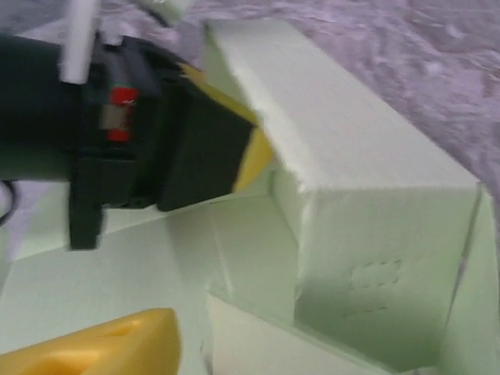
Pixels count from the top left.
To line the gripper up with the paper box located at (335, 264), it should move 0 centimeters to the right and 2 centimeters up.
